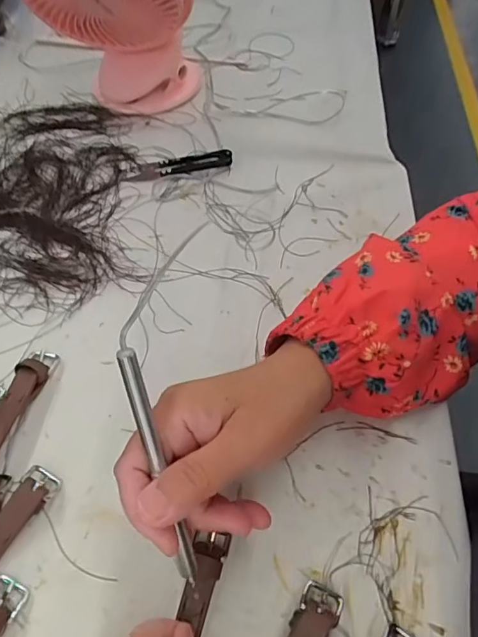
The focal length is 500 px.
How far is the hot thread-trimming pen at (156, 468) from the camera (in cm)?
24.1
